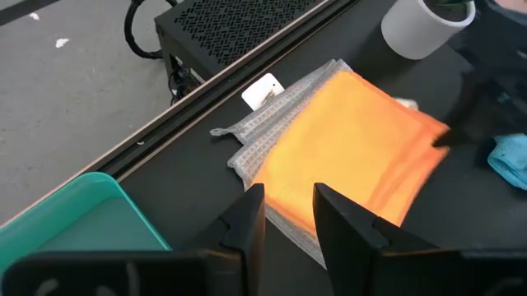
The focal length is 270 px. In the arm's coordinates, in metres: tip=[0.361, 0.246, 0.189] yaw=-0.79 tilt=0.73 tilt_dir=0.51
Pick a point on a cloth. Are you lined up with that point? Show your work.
Cloth: pixel (507, 156)
Where the gripper would land if lowered straight down: (235, 228)
Gap right in the image ≈ 0.370 m
Gap up in the image ≈ 0.096 m
Image right, in the arm's axes = (cos(yaw), sin(yaw)) = (cos(-0.79), sin(-0.79)) = (0.704, -0.710)
Image up, in the arm's axes = (-sin(yaw), cos(yaw)) = (0.710, 0.704)
Move = gap right * image right + gap up * image up = 0.370 * (0.704, -0.710) + 0.096 * (0.710, 0.704) = (0.329, -0.195) m
Target = tip + move = (0.361, 0.246) + (0.329, -0.195) = (0.690, 0.051) m
Length of the move = sqrt(0.329^2 + (-0.195)^2) = 0.382 m
Lined up (within 0.02 m)? 0.382 >= 0.02, so no
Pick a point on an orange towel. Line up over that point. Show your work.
Orange towel: pixel (354, 146)
Where the gripper would land if lowered straight down: (235, 228)
Gap right in the image ≈ 0.133 m
Gap up in the image ≈ 0.091 m
Image right, in the arm's axes = (cos(yaw), sin(yaw)) = (cos(-0.79), sin(-0.79)) = (0.704, -0.710)
Image up, in the arm's axes = (-sin(yaw), cos(yaw)) = (0.710, 0.704)
Move = gap right * image right + gap up * image up = 0.133 * (0.704, -0.710) + 0.091 * (0.710, 0.704) = (0.158, -0.030) m
Target = tip + move = (0.361, 0.246) + (0.158, -0.030) = (0.519, 0.216) m
Length of the move = sqrt(0.158^2 + (-0.030)^2) = 0.161 m
Lined up before moving (within 0.02 m)? 0.161 >= 0.02, so no
